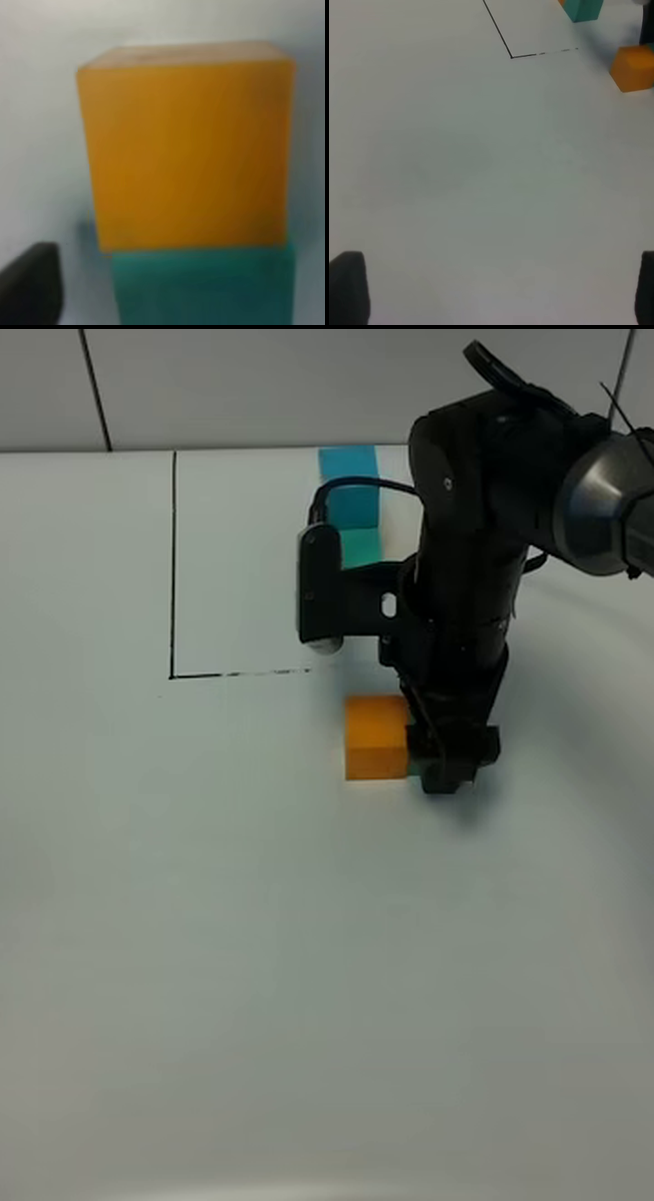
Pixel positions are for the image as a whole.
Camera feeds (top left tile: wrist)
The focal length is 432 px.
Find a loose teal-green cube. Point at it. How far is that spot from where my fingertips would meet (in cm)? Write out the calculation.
Where the fingertips would meet: at (196, 266), depth ≈ 12.0 cm
Loose teal-green cube: at (202, 285), depth ≈ 10.0 cm
Forward = object depth - fingertip depth = 10.0 - 12.0 = -2.0 cm
Right of the fingertips ≈ 0.1 cm
Down from the fingertips ≈ -0.1 cm
Distance = √(forward² + right² + down²) = √((-2.0)² + 0.1² + (-0.1)²) = 2.0 cm
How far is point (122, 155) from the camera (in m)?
0.094
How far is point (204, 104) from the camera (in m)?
0.090
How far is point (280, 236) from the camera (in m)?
0.100
